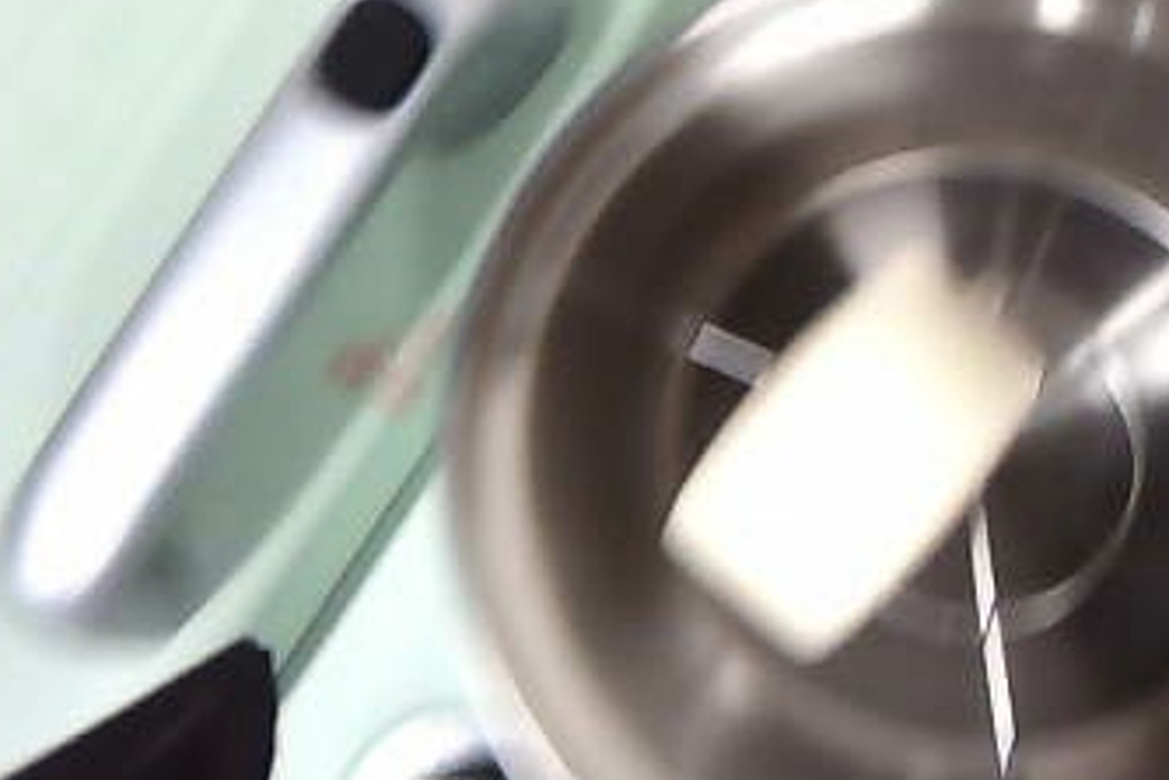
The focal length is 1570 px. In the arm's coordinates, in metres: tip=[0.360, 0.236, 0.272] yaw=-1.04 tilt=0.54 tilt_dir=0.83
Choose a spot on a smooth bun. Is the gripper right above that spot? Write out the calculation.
Smooth bun: at (852, 445)
Where the gripper would land: (905, 610)
Offset right in the picture ~ -0.006 m
Offset up in the picture ~ 0.025 m
Picture right, in the arm's axes = (cos(yaw), sin(yaw)) = (cos(-1.04), sin(-1.04)) = (0.506, -0.862)
Picture up, in the arm's axes = (-sin(yaw), cos(yaw)) = (0.862, 0.506)
Move = offset right * picture right + offset up * picture up = -0.006 * (0.506, -0.862) + 0.025 * (0.862, 0.506) = (0.019, 0.018) m
Target = tip + move = (0.360, 0.236) + (0.019, 0.018) = (0.379, 0.254) m
Length of the move = sqrt(0.019**2 + 0.018**2) = 0.026 m
Lined up (within 0.02 m)? 0.026 >= 0.02, so no
